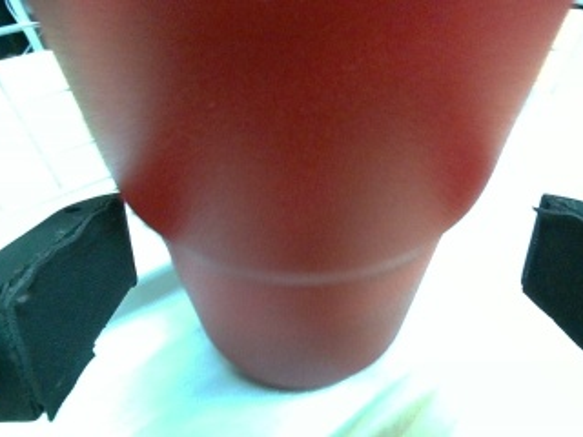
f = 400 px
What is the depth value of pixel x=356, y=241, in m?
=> The distance from the camera to pixel x=356, y=241 is 0.062 m.
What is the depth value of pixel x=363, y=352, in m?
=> The distance from the camera to pixel x=363, y=352 is 0.110 m.
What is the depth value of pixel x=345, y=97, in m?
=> The distance from the camera to pixel x=345, y=97 is 0.045 m.
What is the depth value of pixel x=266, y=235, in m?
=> The distance from the camera to pixel x=266, y=235 is 0.061 m.
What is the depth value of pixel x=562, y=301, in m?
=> The distance from the camera to pixel x=562, y=301 is 0.080 m.
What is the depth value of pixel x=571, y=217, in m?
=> The distance from the camera to pixel x=571, y=217 is 0.076 m.
